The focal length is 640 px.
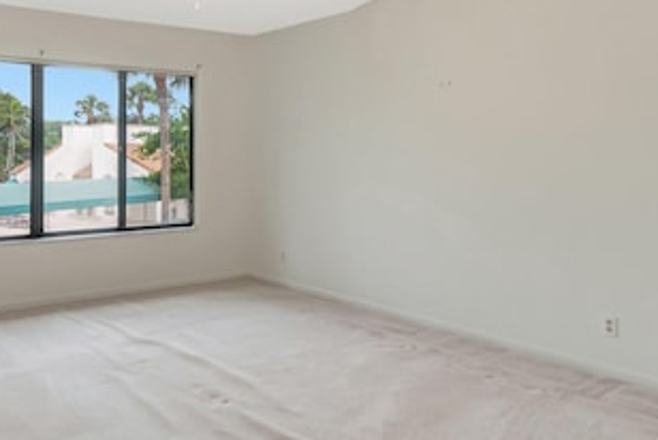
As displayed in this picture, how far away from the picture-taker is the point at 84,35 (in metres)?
5.04

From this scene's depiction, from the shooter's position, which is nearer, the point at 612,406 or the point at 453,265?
the point at 612,406

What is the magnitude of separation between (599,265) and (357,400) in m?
1.70

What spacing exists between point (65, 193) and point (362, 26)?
114 inches

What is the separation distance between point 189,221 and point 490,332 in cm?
290

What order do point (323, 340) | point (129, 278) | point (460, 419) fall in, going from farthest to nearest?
point (129, 278)
point (323, 340)
point (460, 419)

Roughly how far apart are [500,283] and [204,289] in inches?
102

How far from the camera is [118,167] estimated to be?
18.3 ft

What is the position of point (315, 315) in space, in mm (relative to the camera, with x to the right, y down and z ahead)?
(-136, 730, 5134)

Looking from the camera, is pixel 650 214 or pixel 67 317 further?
pixel 67 317

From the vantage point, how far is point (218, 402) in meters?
3.35

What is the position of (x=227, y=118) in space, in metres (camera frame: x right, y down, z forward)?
(-1.01, -1.00, 6.15)

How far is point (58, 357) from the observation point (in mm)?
3852

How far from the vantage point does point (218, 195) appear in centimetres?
615

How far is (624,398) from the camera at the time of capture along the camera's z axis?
149 inches

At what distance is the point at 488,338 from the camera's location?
15.3ft

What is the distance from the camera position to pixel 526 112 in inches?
171

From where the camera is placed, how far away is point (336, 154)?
5.58 meters

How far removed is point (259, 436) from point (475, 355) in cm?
184

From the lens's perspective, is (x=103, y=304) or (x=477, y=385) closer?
(x=477, y=385)

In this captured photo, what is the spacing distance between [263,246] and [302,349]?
2.25 metres

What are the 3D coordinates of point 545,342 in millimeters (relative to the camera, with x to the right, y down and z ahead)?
(1329, 753, 4396)

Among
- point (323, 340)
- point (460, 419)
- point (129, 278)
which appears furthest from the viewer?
point (129, 278)
